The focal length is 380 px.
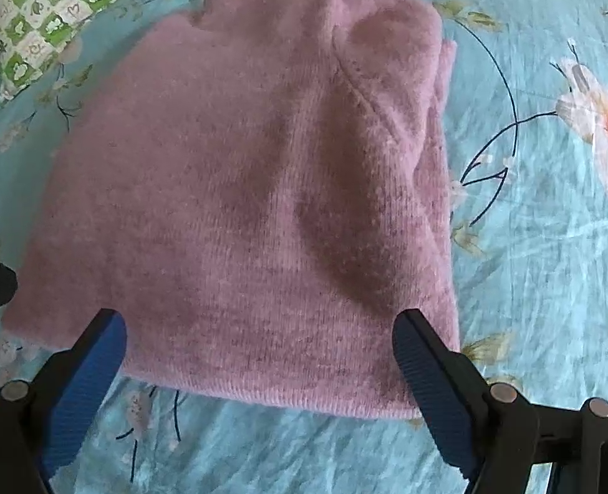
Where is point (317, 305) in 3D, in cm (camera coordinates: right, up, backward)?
(0.5, -2.1, -13.6)

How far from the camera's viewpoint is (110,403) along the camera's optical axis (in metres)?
0.163

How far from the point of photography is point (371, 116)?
0.496 feet

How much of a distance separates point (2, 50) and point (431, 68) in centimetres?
48.0

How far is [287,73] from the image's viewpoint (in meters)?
0.186

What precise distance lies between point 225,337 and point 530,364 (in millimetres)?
135

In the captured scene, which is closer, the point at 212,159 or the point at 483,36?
the point at 212,159

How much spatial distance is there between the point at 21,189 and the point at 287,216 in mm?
229

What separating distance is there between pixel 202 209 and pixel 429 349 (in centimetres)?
10.6

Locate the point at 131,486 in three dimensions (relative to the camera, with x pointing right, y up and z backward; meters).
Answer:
(-0.074, -0.112, -0.139)

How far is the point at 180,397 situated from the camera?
0.162 metres

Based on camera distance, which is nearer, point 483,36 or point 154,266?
point 154,266

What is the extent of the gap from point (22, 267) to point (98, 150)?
75mm

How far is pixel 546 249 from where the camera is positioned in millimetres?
173

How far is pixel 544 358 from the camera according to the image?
0.148 m

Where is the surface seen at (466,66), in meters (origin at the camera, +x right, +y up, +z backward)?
(0.112, 0.117, -0.221)

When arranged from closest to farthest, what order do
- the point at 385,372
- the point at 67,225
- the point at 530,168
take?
1. the point at 385,372
2. the point at 67,225
3. the point at 530,168

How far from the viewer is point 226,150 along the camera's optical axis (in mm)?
166

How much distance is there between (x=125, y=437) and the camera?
152 mm

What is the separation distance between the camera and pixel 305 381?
0.420ft

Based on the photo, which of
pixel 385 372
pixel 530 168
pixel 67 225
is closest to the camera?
pixel 385 372

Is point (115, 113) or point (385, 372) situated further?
point (115, 113)

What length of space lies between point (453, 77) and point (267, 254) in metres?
0.176
